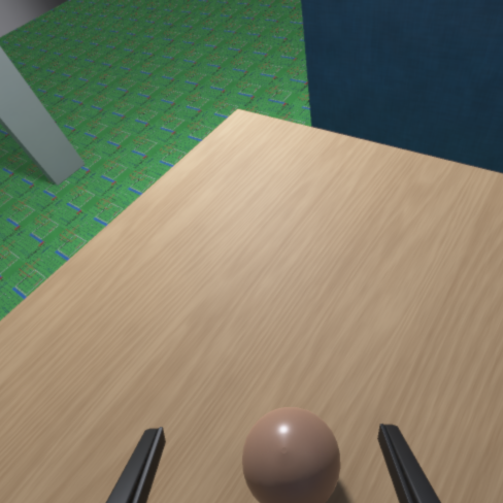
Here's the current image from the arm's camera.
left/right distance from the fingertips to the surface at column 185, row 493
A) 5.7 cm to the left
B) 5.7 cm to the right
A) 5.7 cm to the left
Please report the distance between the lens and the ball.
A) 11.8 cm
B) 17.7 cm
B) 17.7 cm
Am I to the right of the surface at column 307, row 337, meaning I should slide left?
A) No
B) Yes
A) No
